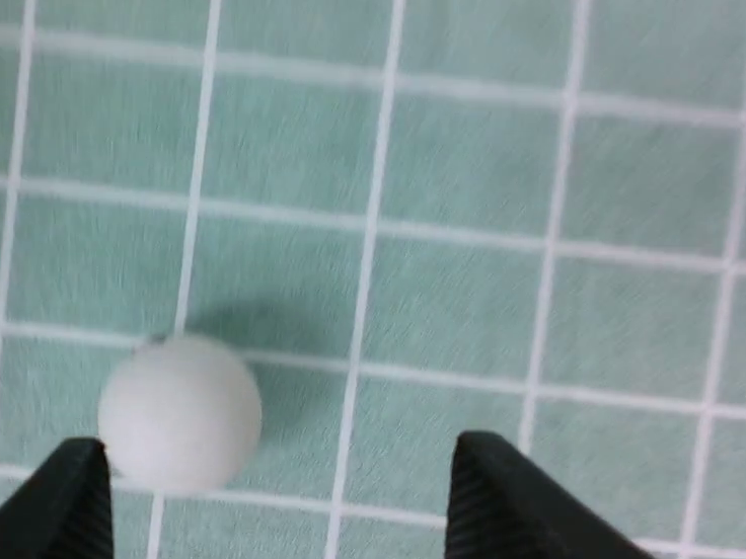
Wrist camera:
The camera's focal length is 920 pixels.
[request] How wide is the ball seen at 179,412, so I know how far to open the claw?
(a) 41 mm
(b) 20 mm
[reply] a
